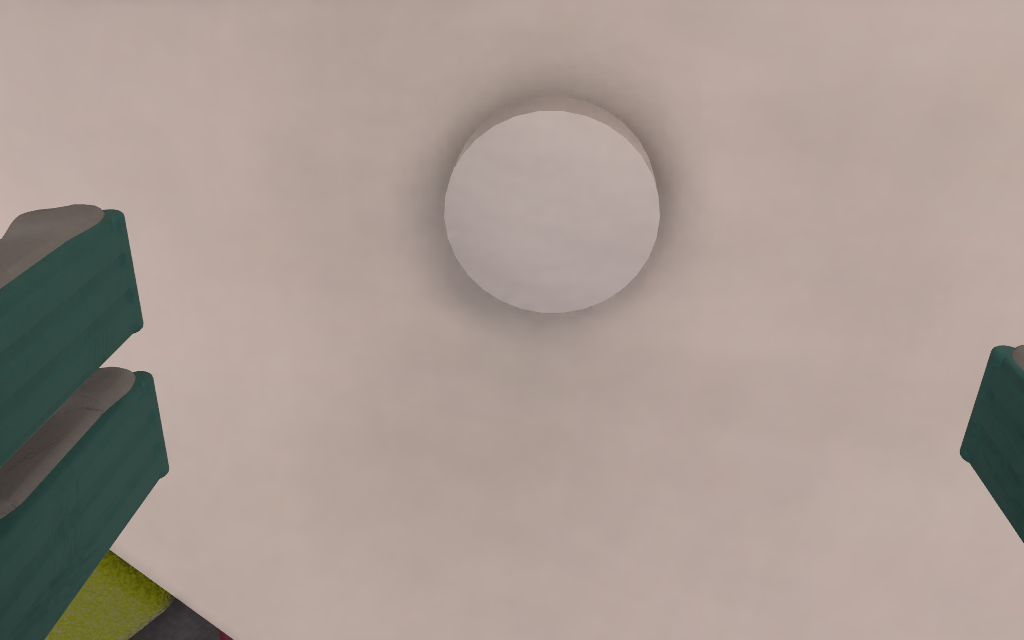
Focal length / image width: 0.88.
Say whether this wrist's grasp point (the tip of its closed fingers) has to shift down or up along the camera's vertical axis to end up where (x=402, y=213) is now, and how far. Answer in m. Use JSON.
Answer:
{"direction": "up", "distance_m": 0.029}

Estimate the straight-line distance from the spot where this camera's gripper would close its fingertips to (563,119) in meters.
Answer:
0.05

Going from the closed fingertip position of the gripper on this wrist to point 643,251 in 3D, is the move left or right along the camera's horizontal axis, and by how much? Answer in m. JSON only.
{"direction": "right", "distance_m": 0.019}

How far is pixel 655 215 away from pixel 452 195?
0.123ft

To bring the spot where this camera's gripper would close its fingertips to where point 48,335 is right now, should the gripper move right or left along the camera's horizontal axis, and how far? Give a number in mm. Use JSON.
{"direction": "left", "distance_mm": 62}

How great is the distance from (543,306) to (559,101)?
0.128 ft

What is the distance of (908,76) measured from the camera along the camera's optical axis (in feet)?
0.53

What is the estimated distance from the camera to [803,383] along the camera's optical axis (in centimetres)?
19.2

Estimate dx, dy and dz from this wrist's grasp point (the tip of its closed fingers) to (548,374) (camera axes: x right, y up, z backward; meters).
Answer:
(0.002, -0.004, -0.063)

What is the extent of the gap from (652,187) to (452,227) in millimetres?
38

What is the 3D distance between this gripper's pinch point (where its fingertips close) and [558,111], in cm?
5.1

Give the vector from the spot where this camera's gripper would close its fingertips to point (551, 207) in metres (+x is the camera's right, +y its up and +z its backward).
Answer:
(0.001, 0.028, -0.030)

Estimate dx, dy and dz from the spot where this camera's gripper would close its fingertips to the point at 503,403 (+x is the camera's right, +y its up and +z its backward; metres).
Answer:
(-0.008, -0.011, -0.067)

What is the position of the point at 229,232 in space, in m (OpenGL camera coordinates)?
(-0.058, 0.018, -0.185)

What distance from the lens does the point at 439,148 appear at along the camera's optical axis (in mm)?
173

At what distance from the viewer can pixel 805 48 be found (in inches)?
6.31

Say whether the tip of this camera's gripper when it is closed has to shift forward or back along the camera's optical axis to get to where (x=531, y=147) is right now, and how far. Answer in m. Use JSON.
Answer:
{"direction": "forward", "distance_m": 0.027}

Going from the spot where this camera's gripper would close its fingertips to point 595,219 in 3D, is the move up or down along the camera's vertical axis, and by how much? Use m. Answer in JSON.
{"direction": "up", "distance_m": 0.026}

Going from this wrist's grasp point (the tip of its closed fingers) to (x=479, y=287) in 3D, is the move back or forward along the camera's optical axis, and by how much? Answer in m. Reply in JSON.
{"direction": "forward", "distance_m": 0.054}

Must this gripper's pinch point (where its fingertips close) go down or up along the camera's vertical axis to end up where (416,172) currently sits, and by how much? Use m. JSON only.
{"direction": "up", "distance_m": 0.036}
